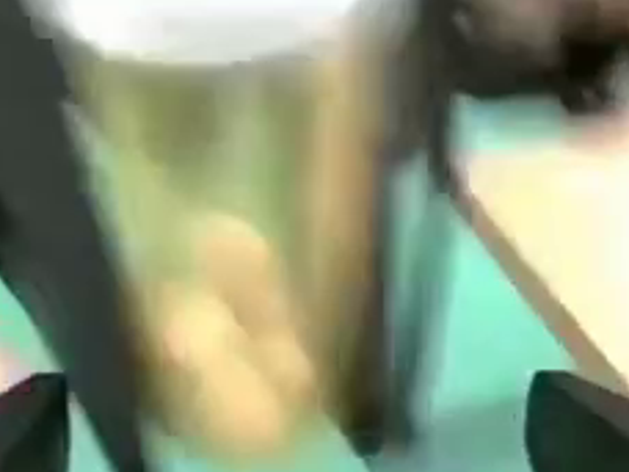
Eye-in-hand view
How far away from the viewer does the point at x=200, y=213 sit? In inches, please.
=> 2.9 inches, roughly.
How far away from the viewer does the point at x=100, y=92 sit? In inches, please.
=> 2.5 inches, roughly.
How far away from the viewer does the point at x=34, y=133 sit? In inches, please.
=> 4.1 inches, roughly.
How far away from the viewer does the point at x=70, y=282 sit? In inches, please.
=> 3.8 inches, roughly.
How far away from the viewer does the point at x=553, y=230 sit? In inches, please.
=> 10.5 inches, roughly.
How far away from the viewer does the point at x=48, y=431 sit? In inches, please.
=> 3.6 inches, roughly.
